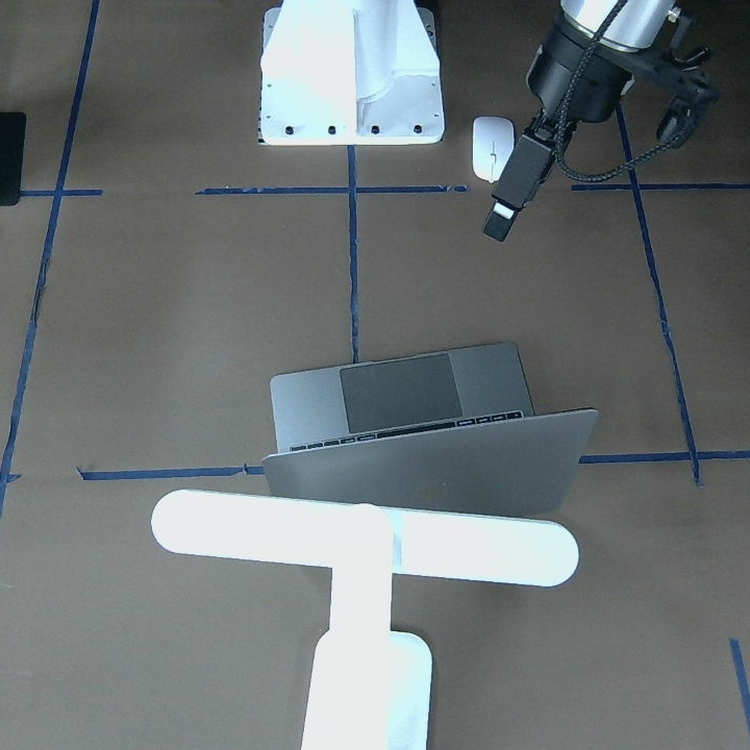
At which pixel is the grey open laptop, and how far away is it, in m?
(466, 435), 0.641 m
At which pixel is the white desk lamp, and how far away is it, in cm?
(370, 690), 41.7 cm
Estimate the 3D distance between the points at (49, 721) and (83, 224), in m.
0.603
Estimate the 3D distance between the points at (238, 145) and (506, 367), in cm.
50.0
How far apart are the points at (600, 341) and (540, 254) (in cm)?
14.6
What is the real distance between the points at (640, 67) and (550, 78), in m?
0.064
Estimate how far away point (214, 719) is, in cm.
72.4
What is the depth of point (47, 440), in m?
0.836
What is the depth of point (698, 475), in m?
0.850
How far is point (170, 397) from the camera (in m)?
0.862
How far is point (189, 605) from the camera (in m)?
0.766
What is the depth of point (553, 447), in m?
0.680
